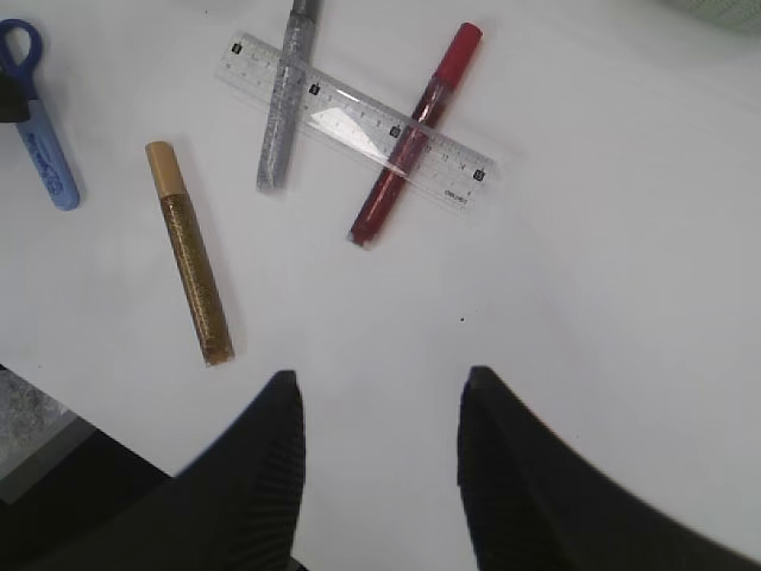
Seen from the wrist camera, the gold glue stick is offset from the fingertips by 94 millimetres to the left.
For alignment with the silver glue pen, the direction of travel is left.
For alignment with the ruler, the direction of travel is right.
